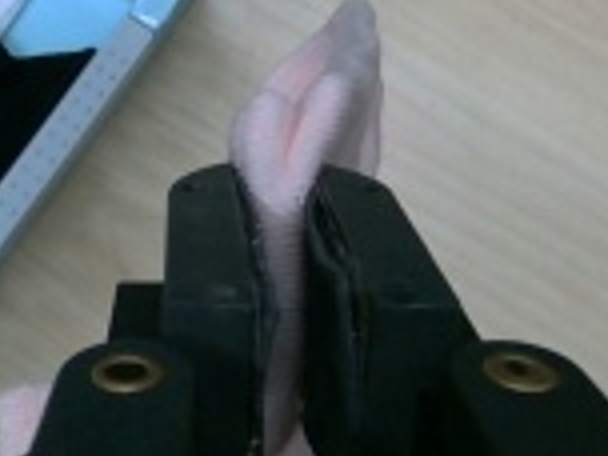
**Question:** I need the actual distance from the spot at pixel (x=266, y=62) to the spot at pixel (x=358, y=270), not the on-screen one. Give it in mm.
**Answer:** 262 mm

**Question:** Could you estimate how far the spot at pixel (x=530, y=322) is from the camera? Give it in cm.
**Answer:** 33 cm

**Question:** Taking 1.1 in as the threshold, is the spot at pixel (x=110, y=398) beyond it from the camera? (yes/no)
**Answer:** Yes

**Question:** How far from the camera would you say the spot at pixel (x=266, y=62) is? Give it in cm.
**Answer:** 34 cm

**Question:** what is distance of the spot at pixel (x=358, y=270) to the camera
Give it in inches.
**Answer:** 3 in

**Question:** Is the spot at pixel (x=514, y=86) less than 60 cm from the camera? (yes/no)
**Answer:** Yes

